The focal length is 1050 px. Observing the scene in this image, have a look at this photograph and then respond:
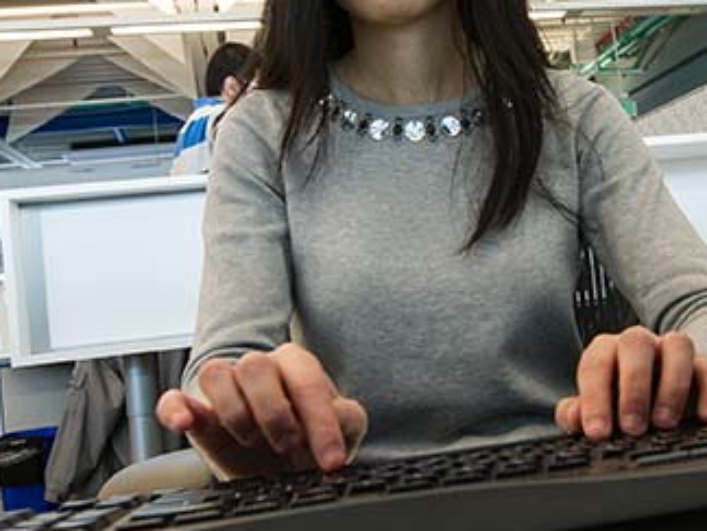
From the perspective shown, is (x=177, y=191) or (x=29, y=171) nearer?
(x=177, y=191)

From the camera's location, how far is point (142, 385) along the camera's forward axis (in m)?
2.84

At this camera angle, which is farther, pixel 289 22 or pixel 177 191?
pixel 177 191

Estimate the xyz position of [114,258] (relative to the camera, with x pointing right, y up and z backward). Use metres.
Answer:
(-0.65, 0.02, -2.84)

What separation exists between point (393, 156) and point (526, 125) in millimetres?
120

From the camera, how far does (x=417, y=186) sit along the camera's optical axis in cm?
93

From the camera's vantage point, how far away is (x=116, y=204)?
9.31 ft

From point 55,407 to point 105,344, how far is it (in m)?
1.58

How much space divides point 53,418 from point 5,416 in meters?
0.19

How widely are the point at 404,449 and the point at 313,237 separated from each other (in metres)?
0.20

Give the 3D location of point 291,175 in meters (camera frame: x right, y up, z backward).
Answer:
(-0.06, 0.08, -0.94)

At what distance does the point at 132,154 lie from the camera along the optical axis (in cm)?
1293

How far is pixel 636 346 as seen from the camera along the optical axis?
22.8 inches

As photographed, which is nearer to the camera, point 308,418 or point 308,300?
point 308,418

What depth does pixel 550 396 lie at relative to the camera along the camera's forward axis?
2.98ft

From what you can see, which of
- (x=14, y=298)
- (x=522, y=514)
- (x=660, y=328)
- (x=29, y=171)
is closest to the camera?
(x=522, y=514)

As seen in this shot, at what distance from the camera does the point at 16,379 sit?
4.17 metres

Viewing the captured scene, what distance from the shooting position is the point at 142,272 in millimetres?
2849

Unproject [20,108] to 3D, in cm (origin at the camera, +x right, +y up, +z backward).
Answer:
(-325, 153, -1001)

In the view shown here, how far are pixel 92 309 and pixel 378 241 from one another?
207cm

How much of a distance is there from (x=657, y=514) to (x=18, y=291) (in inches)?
96.3

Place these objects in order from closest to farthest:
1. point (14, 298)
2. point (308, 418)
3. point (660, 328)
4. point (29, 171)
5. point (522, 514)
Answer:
point (522, 514) → point (308, 418) → point (660, 328) → point (14, 298) → point (29, 171)

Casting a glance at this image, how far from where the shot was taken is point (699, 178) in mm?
2977
